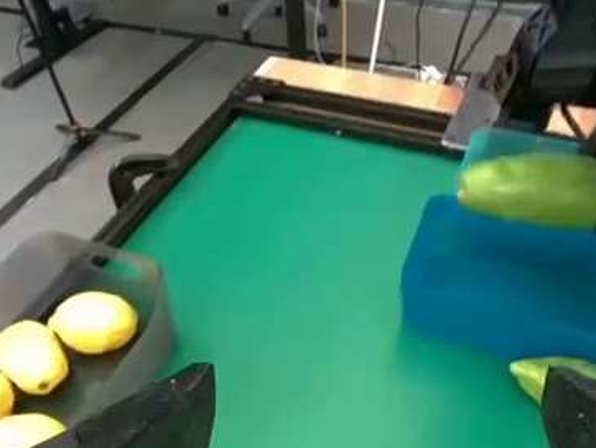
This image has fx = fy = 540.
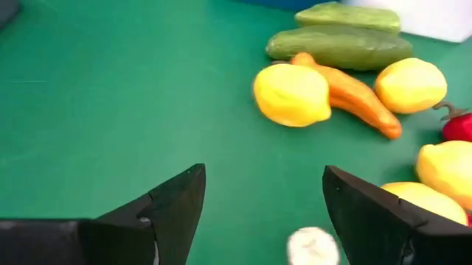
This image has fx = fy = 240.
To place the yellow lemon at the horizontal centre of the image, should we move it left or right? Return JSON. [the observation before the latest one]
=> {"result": "right"}
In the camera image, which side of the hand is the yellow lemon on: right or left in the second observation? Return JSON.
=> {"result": "right"}
